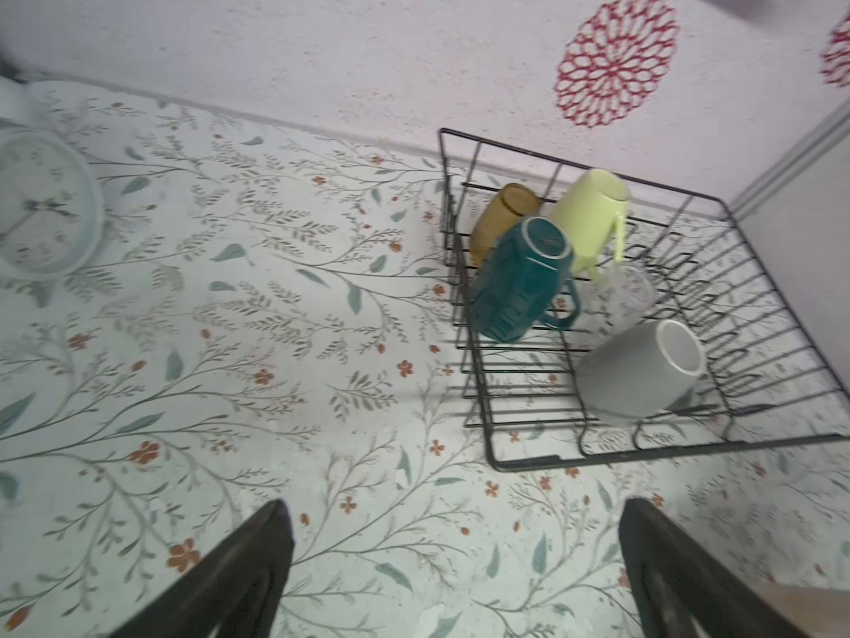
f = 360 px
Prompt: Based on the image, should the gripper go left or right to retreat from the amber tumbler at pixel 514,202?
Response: Left

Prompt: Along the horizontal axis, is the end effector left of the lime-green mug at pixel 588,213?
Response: Yes

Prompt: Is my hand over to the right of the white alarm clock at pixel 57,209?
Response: Yes

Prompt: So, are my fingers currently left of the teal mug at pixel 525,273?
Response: Yes

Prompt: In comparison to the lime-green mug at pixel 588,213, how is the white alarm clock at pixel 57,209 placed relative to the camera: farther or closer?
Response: Closer

